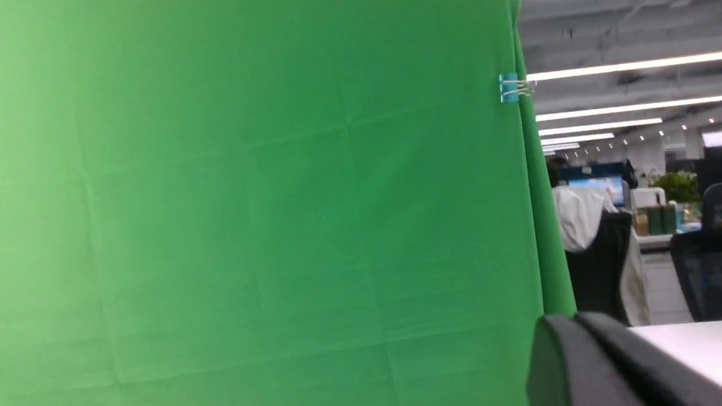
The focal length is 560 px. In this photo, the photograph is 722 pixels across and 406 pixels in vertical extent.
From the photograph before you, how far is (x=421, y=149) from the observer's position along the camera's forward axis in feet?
2.161

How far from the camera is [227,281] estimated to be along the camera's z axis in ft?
2.188

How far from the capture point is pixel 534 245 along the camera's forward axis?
0.649m

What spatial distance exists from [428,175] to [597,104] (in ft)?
18.983

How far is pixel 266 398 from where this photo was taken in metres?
0.657

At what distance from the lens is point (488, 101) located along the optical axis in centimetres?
65.1

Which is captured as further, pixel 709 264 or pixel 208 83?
pixel 709 264

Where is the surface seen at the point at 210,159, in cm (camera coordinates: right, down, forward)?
(-17.9, -5.1, 67.4)

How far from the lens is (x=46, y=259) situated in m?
0.678

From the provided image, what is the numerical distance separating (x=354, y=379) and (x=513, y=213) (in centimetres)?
26.6

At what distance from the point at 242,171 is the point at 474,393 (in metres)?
0.373

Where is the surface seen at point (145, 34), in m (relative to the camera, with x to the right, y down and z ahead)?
(-0.256, -0.200, 0.680)

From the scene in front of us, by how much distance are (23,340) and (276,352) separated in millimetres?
301

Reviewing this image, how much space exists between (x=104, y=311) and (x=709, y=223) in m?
1.808

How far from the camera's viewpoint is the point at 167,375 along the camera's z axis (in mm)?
665

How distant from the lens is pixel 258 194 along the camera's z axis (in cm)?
67.0

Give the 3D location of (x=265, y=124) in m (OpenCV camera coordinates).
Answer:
(-0.113, -0.093, 0.671)

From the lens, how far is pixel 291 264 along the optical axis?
2.179 feet

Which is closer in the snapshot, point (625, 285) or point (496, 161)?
point (496, 161)

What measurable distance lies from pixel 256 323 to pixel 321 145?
0.732 feet
